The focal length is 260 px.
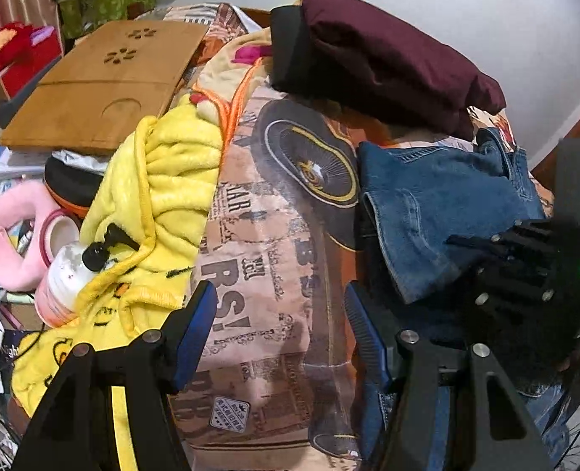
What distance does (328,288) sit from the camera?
0.187 metres

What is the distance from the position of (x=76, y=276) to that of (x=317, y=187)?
0.235 meters

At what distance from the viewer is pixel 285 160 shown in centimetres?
20.2

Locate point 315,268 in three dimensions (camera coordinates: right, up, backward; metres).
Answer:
(0.019, -0.024, -0.186)

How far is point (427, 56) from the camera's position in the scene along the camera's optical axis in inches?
7.28

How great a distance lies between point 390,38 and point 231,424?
0.339 m

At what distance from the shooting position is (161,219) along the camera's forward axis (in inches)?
7.68

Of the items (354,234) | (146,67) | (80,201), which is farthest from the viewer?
(146,67)

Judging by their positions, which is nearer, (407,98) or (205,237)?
(205,237)

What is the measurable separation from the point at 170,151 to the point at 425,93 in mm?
255

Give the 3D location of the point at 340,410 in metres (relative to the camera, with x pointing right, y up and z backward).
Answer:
(0.038, -0.129, -0.155)

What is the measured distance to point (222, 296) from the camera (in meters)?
0.174

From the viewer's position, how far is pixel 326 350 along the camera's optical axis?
174 mm

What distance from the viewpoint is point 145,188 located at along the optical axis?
18.9 centimetres

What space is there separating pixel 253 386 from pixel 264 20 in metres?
0.933

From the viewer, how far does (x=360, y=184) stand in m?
0.230

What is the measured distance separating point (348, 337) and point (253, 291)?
0.080m

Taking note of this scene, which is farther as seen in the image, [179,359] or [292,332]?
[292,332]

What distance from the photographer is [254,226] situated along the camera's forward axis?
0.185 metres

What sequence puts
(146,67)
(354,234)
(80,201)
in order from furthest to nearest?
(146,67), (80,201), (354,234)

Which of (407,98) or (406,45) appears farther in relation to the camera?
(407,98)

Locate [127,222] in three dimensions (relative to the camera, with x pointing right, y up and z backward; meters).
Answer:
(-0.138, 0.010, -0.187)

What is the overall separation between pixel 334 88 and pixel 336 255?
0.195m
